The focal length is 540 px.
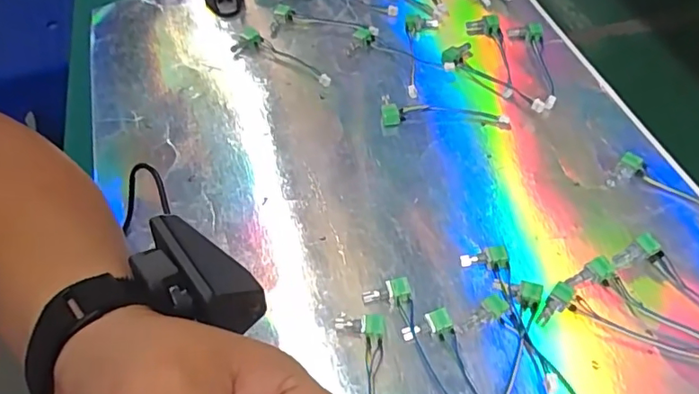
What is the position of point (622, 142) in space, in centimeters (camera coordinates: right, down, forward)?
(19.4, -3.9, 38.0)

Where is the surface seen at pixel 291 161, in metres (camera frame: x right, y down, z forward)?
(-0.041, -0.025, 0.382)

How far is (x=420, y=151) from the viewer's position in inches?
15.10

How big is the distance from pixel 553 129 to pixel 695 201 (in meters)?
0.101

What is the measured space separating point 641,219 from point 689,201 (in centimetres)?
3.6

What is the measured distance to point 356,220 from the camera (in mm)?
350

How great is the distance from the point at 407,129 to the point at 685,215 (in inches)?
7.49

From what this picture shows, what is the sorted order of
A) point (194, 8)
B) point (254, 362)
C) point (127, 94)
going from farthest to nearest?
point (194, 8) > point (127, 94) > point (254, 362)

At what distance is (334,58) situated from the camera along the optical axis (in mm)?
445

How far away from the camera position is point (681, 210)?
34.1 centimetres

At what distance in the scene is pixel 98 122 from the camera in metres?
0.410

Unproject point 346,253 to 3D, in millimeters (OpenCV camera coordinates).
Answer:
(-2, 35, 338)

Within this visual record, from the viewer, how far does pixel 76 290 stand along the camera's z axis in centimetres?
22.4

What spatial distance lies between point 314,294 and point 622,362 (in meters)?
0.171

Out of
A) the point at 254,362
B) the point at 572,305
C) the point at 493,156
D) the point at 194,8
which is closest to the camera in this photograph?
the point at 254,362

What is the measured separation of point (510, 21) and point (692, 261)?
0.839 ft

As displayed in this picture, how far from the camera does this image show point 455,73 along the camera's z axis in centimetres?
42.3

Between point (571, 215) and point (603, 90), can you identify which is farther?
point (603, 90)

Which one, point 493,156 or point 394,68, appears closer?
point 493,156

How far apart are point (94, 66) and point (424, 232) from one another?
0.310m

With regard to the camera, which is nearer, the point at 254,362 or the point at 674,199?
the point at 254,362

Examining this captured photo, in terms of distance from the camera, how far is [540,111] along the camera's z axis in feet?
1.278

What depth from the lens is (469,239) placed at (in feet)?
1.112
